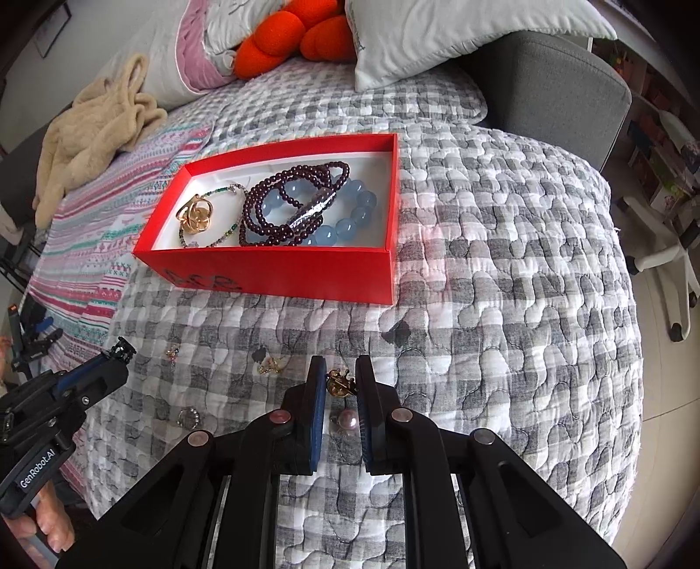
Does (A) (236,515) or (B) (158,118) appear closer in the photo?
(A) (236,515)

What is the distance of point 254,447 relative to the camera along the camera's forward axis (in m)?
0.062

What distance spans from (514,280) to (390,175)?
10.4 centimetres

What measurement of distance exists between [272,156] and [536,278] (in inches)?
8.05

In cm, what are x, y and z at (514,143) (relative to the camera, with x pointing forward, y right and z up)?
(20.2, 17.8, 15.7)

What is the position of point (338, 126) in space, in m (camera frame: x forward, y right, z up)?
(0.257, -0.004, 0.188)

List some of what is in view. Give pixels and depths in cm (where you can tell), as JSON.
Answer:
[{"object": "small gold earring", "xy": [339, 381], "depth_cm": 13.8}, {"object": "pearl earring", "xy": [351, 422], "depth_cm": 12.8}, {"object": "beige blanket", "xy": [91, 131]}, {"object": "quilt", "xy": [502, 306], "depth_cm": 14.3}, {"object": "tiny charm", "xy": [172, 352], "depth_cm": 17.1}, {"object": "silver ring", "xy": [189, 418]}]

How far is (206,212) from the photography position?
175 millimetres

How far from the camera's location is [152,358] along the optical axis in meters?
0.172

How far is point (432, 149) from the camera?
0.213m

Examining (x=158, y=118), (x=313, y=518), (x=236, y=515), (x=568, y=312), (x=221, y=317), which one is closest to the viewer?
(x=236, y=515)

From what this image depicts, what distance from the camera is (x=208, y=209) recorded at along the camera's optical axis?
0.594 feet

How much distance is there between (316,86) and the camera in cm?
36.0

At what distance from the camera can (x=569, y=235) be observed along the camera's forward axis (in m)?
0.151

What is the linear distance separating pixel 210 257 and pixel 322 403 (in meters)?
0.102

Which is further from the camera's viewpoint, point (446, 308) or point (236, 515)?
point (446, 308)

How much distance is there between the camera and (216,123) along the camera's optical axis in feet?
1.207

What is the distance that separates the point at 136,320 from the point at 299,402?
0.206 metres
